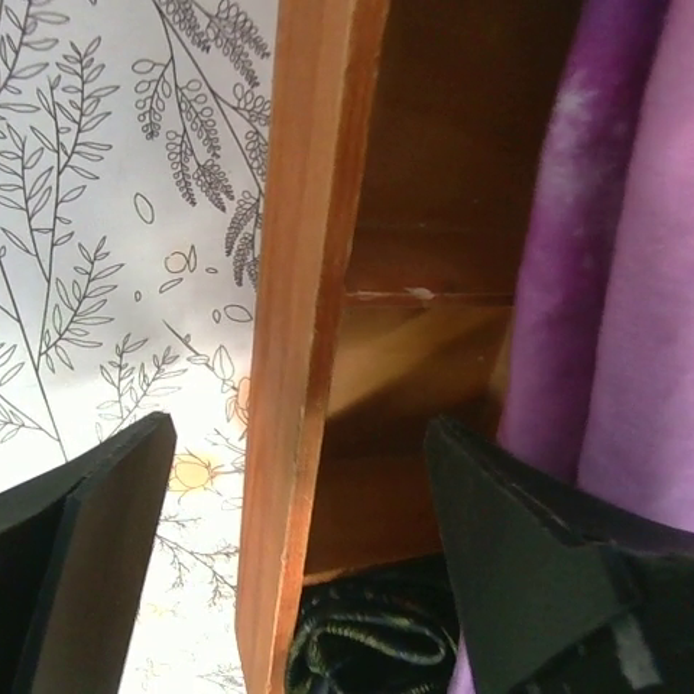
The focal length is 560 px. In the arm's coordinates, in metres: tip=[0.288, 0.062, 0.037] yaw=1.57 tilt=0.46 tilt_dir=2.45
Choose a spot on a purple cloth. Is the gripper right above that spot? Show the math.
Purple cloth: at (641, 393)
Going straight down, the gripper lands at: (297, 425)
Gap right in the image ≈ 0.041 m
Gap up in the image ≈ 0.040 m
Image right, in the arm's axes = (cos(yaw), sin(yaw)) = (cos(1.57), sin(1.57)) = (0.001, 1.000)
Image up, in the arm's axes = (-sin(yaw), cos(yaw)) = (-1.000, 0.001)
Move = gap right * image right + gap up * image up = 0.041 * (0.001, 1.000) + 0.040 * (-1.000, 0.001) = (-0.040, 0.041) m
Goal = tip + move = (0.288, 0.062) + (-0.040, 0.041) = (0.248, 0.103) m
Distance to move = sqrt((-0.040)^2 + 0.041^2) = 0.057 m
Lined up (within 0.02 m)? 0.057 >= 0.02, so no
